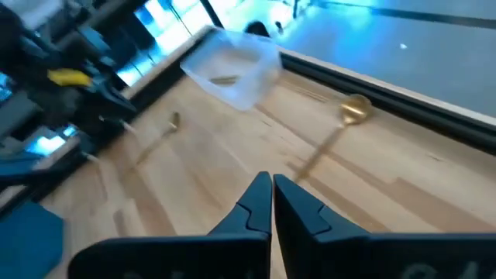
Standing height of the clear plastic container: 6 cm.
